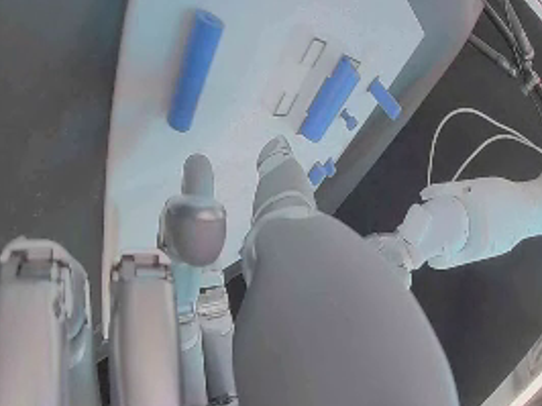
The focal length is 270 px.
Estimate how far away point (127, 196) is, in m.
0.163
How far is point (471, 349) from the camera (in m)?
0.853
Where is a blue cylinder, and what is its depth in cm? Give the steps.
Pixel: (208, 27)
Edges: (179, 131), (211, 15)
Apparent size = √((211 - 179)² + (131 - 15)²) = 120 px
True size ≈ 4.9 cm
Depth = focal length · true size / apparent size = 270 · 4.9 / 120 = 11.0 cm
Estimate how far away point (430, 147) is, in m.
0.709
